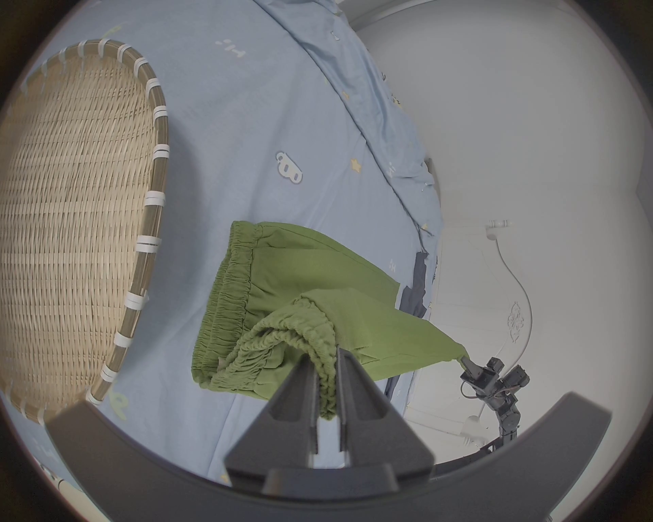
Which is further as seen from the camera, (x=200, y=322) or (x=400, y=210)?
(x=400, y=210)

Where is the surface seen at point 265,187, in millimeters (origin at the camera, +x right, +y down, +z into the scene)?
(-77, -93, 207)

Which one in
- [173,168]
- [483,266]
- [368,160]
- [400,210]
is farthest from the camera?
[483,266]

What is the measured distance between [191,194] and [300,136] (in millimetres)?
190

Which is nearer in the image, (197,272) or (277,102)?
(197,272)

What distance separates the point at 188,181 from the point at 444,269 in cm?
135.8

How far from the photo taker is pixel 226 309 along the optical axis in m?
0.159

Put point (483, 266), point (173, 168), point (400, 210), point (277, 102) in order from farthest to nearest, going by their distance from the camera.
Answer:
point (483, 266) → point (400, 210) → point (277, 102) → point (173, 168)

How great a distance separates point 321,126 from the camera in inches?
10.95

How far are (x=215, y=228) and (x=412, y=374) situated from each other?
114.4 centimetres

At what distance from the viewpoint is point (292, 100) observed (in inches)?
8.89

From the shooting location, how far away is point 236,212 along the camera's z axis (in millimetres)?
181

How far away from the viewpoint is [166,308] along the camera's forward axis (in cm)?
12.8

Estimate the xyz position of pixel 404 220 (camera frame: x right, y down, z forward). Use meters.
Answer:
(0.289, -0.149, 0.607)

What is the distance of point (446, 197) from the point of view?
4.712 feet

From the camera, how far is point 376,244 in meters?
0.433

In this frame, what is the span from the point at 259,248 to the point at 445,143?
169.7 centimetres

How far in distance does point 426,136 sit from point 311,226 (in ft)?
5.079

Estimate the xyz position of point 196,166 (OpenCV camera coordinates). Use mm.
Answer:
(-134, -99, 143)

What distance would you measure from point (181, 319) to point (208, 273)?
0.055m

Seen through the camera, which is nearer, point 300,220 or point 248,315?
point 248,315

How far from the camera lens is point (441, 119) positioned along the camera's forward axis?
950mm

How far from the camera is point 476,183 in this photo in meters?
1.265
